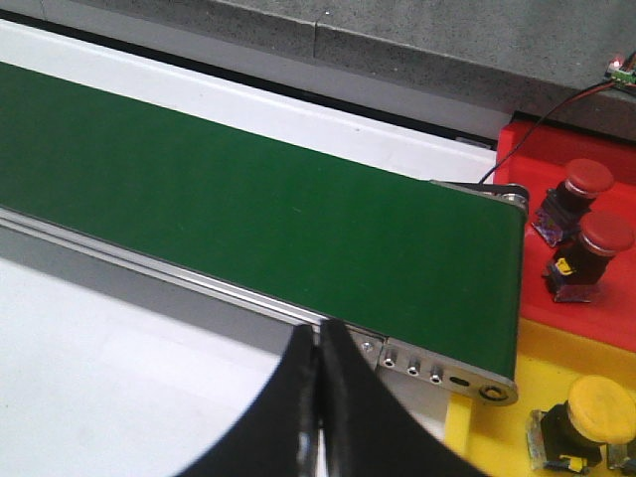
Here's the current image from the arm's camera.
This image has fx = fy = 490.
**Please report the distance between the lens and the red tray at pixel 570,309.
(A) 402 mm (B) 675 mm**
A

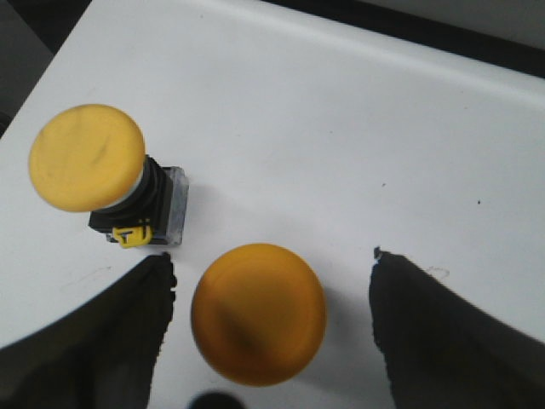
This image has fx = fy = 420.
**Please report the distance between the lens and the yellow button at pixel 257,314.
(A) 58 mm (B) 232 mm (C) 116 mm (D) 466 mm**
C

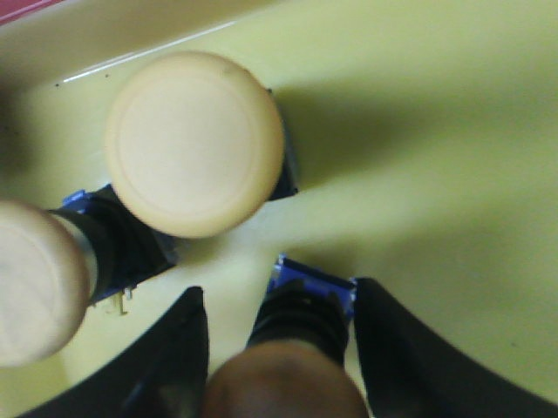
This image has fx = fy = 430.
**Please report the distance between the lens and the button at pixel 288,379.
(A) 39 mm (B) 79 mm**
B

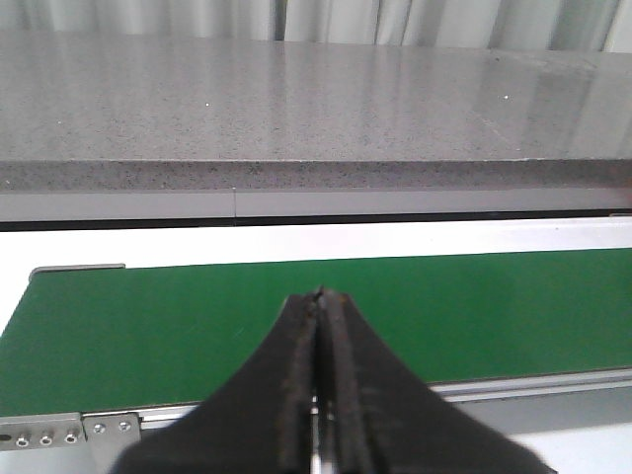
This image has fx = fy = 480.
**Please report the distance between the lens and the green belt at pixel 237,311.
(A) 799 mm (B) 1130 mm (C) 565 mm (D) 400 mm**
D

